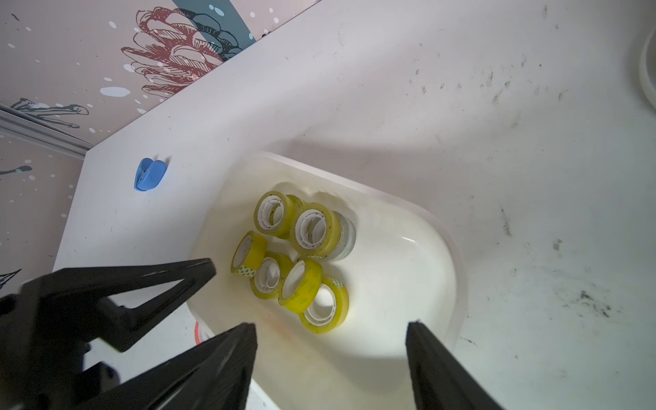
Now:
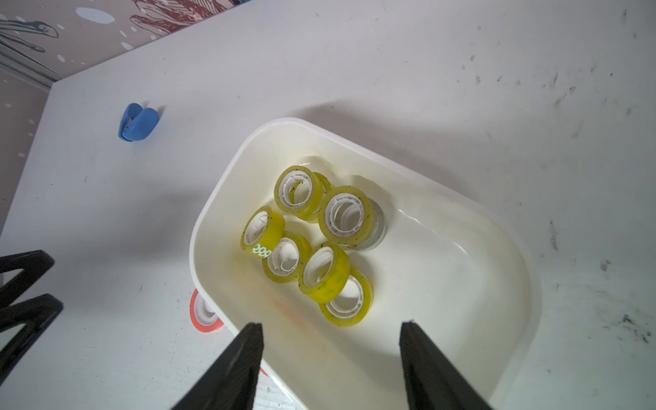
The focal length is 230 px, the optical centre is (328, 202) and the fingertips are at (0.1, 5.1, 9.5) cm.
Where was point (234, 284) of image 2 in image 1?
[226, 305]
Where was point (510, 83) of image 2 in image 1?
[452, 88]
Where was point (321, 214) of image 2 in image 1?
[292, 231]
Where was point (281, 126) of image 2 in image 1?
[252, 160]
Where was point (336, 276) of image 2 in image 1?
[307, 286]
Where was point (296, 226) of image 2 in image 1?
[278, 246]
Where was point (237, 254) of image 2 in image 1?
[230, 278]
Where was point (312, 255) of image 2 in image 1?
[290, 270]
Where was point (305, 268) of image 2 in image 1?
[285, 282]
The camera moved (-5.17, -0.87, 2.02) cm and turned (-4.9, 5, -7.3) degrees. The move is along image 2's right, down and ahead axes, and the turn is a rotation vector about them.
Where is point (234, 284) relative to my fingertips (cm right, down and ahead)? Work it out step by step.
Same point in image 1: (226, 305)
Lens distortion: small
With the camera's turn undone = (226, 305) rotated by (4.9, -5, 7.3) degrees = (193, 271)
Shift in x = 193 - 234 = -41 px
Pixels from centre = 193 - 328 = -135 px
Depth = (focal length · move right - pixels from centre · move ahead) / shift = (230 · (-5.17) - (-135) · 2.02) / (-41) = (-1189.1 - (-272.7)) / (-41) = -916.4 / (-41) = 22.4 cm
Right of the camera ≈ -9.1 cm
Down from the camera ≈ 7.5 cm
From the fingertips = (right, down, depth) - fingertips = (-9.1, 7.5, 22.4) - (0.1, 5.1, 9.5) = (-9.2, 2.4, 12.9) cm
Between the fingers? no
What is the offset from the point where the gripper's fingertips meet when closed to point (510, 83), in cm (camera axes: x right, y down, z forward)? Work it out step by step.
Same point in image 1: (452, 88)
Lens distortion: small
With the camera's turn undone = (452, 88) rotated by (4.9, -5, 7.3) degrees = (446, 84)
Shift in x = 446 - 510 = -64 px
Pixels from centre = 446 - 328 = 118 px
Depth = (focal length · move right - pixels from centre · move ahead) / shift = (230 · (-5.17) - 118 · 2.02) / (-64) = (-1189.1 - 238.36) / (-64) = -1427.46 / (-64) = 22.3 cm
Right of the camera ≈ 17.7 cm
Down from the camera ≈ -10.8 cm
From the fingertips = (right, down, depth) - fingertips = (17.7, -10.8, 22.3) - (0.1, 5.1, 9.5) = (17.6, -15.9, 12.8) cm
Between the fingers? no
